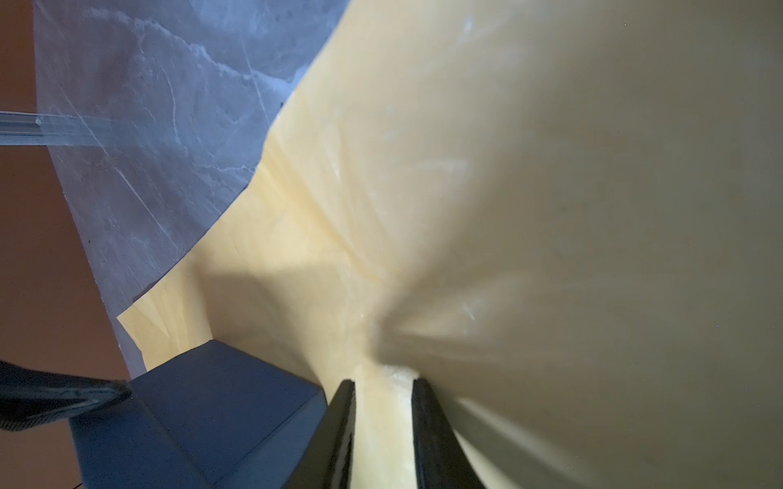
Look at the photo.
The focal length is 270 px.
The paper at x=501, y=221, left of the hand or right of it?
Right

